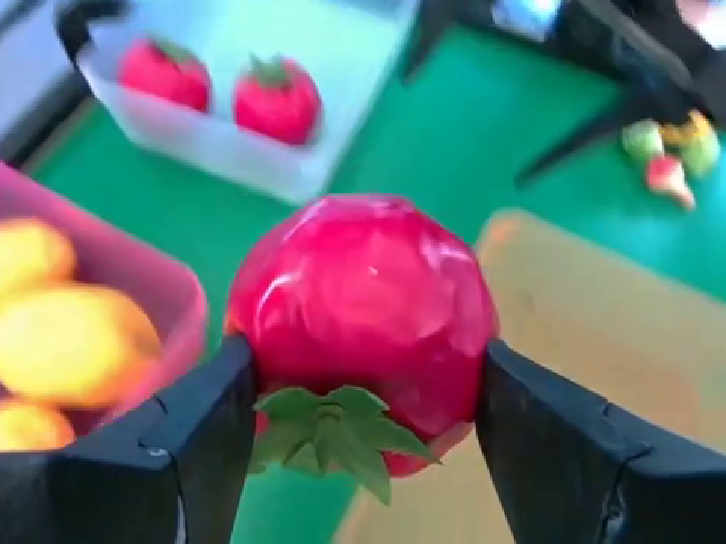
Depth-wise, the spot at pixel (x=666, y=392) or the spot at pixel (x=614, y=150): which comes first? Reply in plain English.

The nearer one is the spot at pixel (x=666, y=392).

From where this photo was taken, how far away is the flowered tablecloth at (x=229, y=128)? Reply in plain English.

I don't see the flowered tablecloth anywhere in the frame.

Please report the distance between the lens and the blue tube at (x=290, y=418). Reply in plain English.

I don't see a blue tube.

Find a red fruit and give the pixel.

(x=362, y=321)

Estimate the distance from the camera to the spot at pixel (x=350, y=120). Reply in plain English.

Roughly 33.4 cm from the viewpoint.

